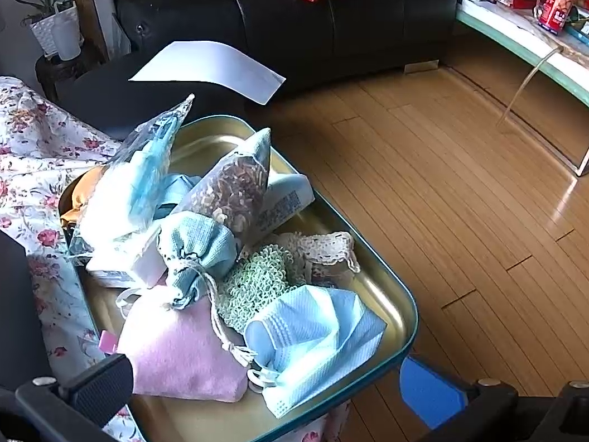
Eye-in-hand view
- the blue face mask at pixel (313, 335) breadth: 2.8 in
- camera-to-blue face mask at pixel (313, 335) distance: 8.3 in
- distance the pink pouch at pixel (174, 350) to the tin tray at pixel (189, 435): 2.4 in
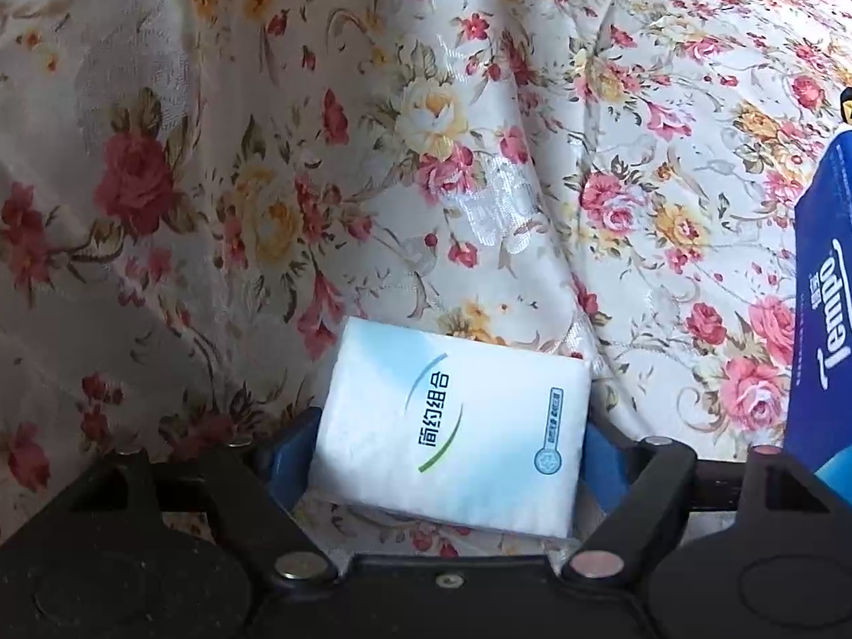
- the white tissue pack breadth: 1.7 in
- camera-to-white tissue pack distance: 4.4 in
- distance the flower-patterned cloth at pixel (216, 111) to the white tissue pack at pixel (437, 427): 3.7 in
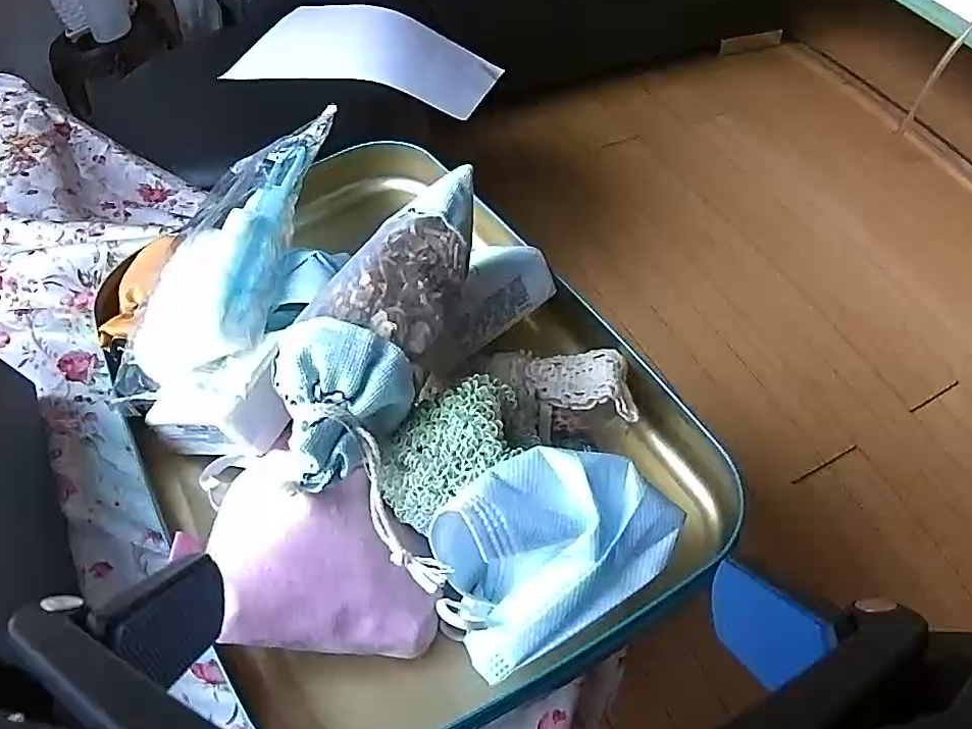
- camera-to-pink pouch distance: 9.0 in
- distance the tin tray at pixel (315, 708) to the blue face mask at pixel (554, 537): 4.2 in
